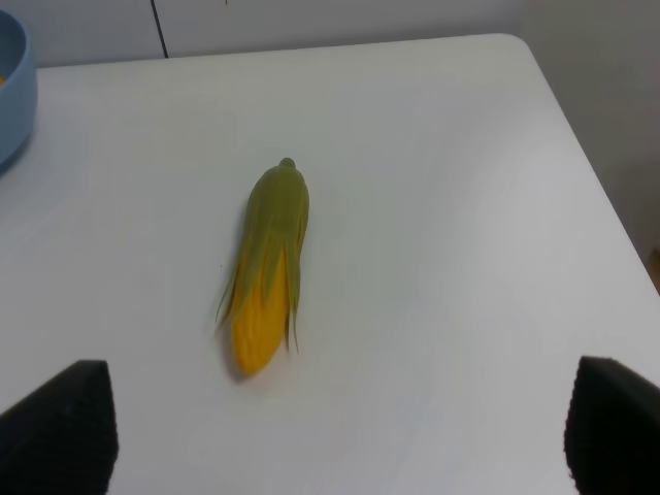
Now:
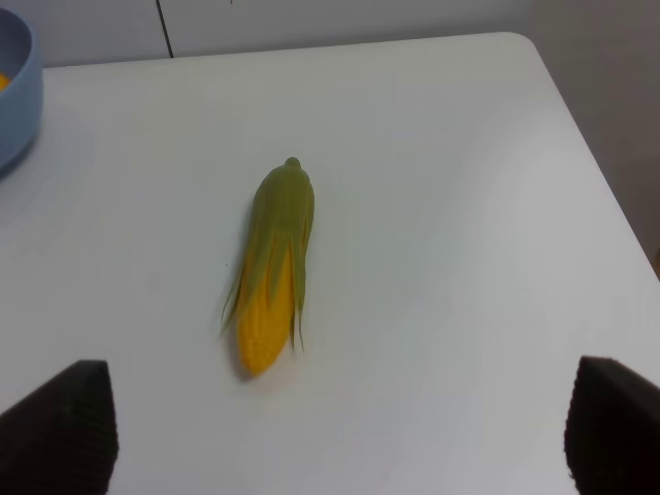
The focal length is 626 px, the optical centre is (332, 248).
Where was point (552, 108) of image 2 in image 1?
[546, 109]
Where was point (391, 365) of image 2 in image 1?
[385, 366]
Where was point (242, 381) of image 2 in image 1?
[237, 381]
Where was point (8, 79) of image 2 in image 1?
[3, 79]
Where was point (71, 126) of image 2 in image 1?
[66, 126]
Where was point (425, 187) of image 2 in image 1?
[419, 187]
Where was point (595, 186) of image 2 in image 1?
[588, 187]
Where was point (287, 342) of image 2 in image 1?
[281, 343]
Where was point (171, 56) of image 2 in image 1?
[166, 56]
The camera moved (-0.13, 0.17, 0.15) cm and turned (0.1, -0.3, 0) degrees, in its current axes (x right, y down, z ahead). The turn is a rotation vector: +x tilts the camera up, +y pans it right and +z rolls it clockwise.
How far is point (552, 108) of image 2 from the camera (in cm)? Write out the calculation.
Same point in image 1: (546, 109)
Lens distortion: small
Without the rotation = (546, 109) rotated by (-0.1, 0.3, 0) degrees = (550, 110)
Parallax in x = 550 - 552 = -2 px, too small to triangulate
Estimated depth ~ 62.0 cm
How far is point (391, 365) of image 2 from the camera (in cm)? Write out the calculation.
Same point in image 1: (385, 366)
Lens distortion: small
Without the rotation = (385, 366) rotated by (-0.1, 0.3, 0) degrees = (388, 367)
Parallax in x = 388 - 391 = -3 px, too small to triangulate
Estimated depth ~ 44.0 cm
